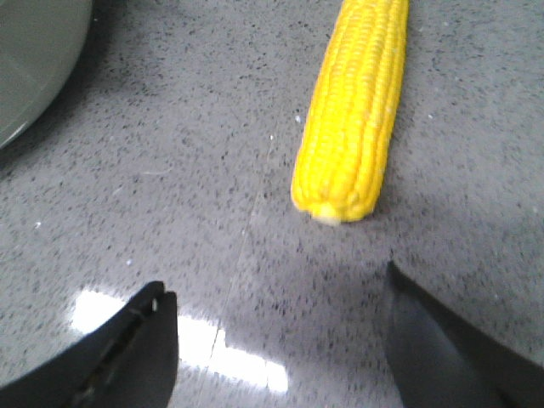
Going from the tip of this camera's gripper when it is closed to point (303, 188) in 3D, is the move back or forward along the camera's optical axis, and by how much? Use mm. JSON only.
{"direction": "forward", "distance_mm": 108}

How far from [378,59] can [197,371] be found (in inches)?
8.05

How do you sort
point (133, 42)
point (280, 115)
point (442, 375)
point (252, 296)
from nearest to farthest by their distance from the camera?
point (442, 375) < point (252, 296) < point (280, 115) < point (133, 42)

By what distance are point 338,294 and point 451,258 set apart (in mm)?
69

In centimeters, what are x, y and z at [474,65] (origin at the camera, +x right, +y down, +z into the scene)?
(13.3, -8.3, 27.4)

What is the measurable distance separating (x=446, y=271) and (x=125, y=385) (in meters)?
0.210

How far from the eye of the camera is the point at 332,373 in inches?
9.37

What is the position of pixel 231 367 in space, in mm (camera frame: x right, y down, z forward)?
(-22, 100, 243)

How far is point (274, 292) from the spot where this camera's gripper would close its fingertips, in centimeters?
13.7

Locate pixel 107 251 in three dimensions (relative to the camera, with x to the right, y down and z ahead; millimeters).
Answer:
(-101, 36, 264)

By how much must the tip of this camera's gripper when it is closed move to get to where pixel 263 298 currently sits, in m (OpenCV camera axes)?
(-0.006, 0.030, 0.134)

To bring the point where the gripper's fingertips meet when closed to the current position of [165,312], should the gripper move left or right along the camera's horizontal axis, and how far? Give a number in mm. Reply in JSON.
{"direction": "left", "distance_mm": 29}

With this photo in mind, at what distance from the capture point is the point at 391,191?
259mm

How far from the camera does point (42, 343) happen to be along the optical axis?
254 mm

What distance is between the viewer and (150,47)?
0.295m

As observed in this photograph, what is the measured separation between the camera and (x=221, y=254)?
258mm

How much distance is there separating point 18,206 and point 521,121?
325 mm

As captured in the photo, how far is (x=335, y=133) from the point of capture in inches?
8.70

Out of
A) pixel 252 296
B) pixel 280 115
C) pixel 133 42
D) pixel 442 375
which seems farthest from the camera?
pixel 133 42

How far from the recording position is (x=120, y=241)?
265mm

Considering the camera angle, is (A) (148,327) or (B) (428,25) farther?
(B) (428,25)

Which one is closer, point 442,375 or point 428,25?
point 442,375

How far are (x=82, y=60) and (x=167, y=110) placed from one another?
0.075 meters

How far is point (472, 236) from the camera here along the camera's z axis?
249 millimetres

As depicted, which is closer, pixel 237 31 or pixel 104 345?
pixel 104 345

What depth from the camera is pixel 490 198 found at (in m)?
0.253

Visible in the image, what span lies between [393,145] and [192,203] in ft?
0.435
